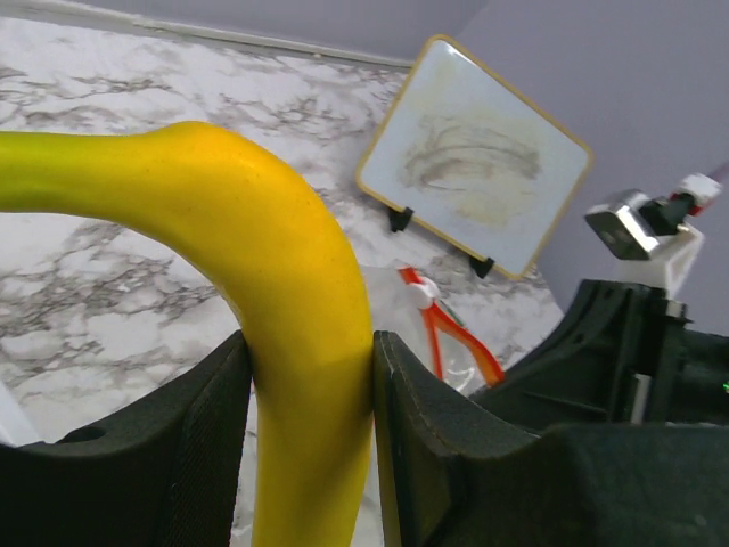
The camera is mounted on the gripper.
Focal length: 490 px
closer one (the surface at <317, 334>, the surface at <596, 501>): surface at <596, 501>
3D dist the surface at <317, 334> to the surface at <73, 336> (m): 0.34
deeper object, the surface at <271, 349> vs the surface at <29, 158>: surface at <271, 349>
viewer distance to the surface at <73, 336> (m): 0.37
